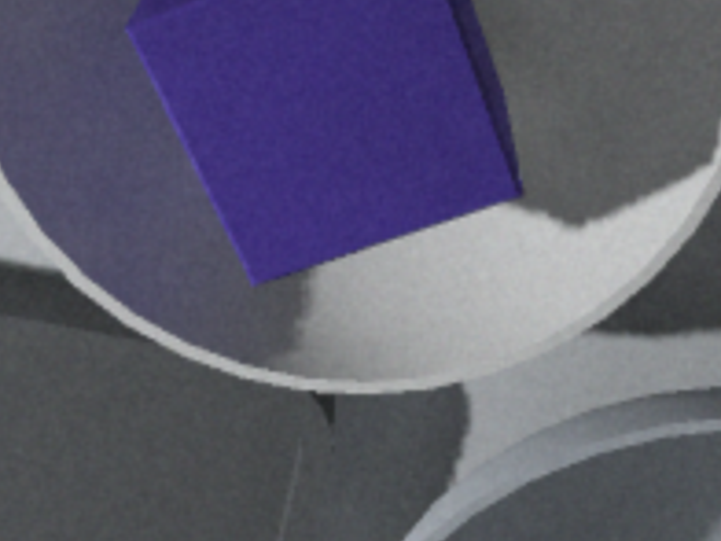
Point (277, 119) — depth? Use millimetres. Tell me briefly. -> I'd estimate 230 mm.
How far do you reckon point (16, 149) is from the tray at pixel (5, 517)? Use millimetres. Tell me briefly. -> They're about 123 mm apart.
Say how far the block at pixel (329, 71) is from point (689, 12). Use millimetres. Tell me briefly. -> 79 mm or so.
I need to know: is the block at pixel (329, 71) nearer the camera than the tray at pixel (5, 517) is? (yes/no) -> Yes
